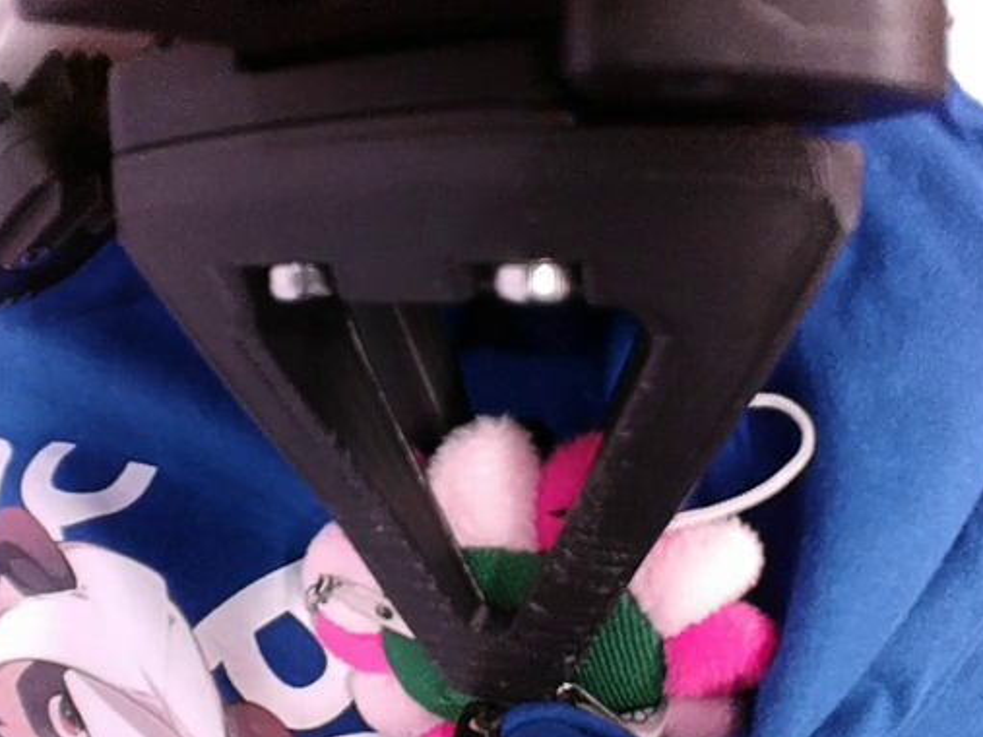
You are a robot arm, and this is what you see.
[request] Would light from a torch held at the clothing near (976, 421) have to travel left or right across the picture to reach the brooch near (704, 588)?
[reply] left
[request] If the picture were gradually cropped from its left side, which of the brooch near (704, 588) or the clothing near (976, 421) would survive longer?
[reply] the clothing
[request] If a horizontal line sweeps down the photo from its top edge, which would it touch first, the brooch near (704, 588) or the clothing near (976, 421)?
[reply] the clothing
